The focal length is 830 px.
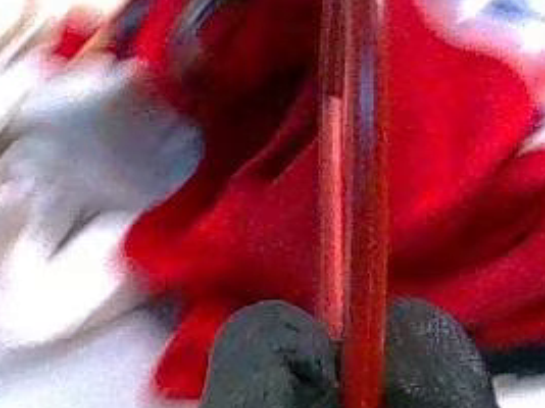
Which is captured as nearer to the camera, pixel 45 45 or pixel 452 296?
pixel 452 296

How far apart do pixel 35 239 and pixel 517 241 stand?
19.0cm

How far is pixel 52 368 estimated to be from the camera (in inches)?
12.07

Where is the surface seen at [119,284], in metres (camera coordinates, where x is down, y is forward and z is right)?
(0.034, 0.342, -0.064)

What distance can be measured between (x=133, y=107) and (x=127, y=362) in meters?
0.11

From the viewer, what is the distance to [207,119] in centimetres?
35.5

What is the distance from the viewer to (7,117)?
0.36 m

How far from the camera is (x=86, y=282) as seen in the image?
335 mm

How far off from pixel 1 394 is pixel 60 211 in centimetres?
9.2

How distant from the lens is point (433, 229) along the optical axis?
270 mm

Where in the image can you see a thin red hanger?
[350,109]

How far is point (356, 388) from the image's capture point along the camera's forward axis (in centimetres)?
7.1

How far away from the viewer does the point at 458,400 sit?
0.07 meters

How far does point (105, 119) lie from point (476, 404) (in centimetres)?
30.9

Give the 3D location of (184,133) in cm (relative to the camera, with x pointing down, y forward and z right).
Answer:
(-3.0, 36.2, -3.8)

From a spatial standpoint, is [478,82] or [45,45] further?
[45,45]

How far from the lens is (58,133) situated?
361 millimetres

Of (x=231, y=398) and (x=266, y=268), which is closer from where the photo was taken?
(x=231, y=398)
